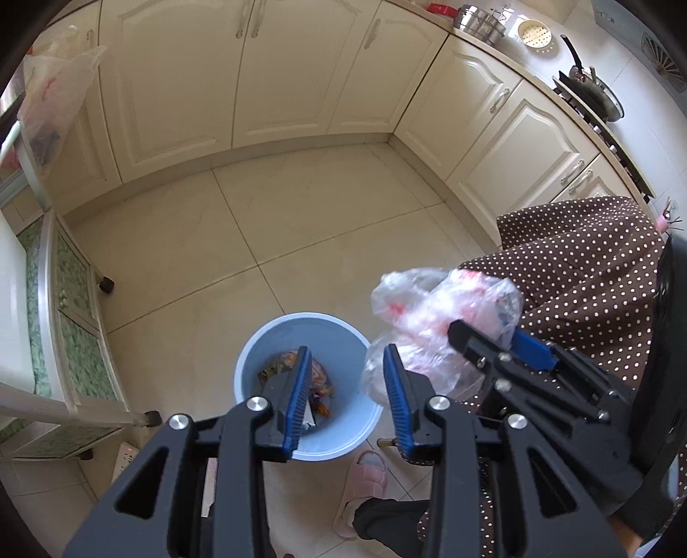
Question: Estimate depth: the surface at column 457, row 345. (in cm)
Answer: 13.9

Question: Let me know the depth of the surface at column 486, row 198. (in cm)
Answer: 99.2

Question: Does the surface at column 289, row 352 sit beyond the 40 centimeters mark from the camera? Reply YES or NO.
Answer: YES.

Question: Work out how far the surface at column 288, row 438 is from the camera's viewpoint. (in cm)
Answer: 6.9

